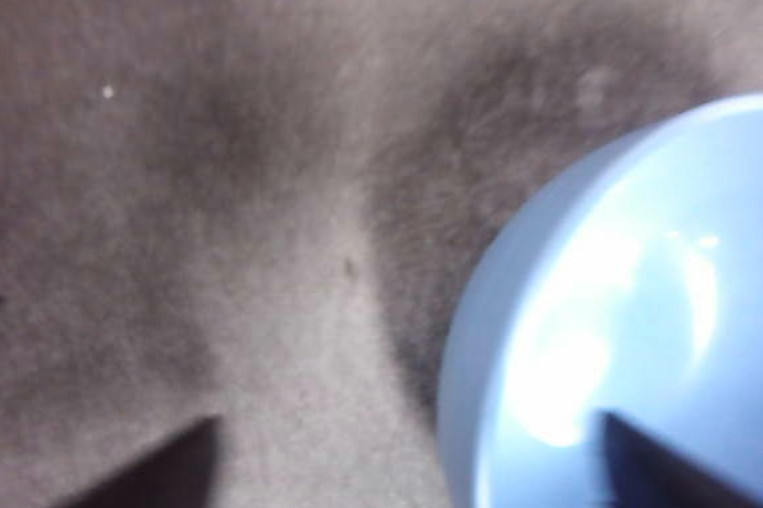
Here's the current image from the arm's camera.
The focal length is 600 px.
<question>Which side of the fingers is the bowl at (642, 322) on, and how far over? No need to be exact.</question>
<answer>right 7 cm</answer>
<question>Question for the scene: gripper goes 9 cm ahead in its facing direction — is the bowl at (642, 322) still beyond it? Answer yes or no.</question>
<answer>no</answer>
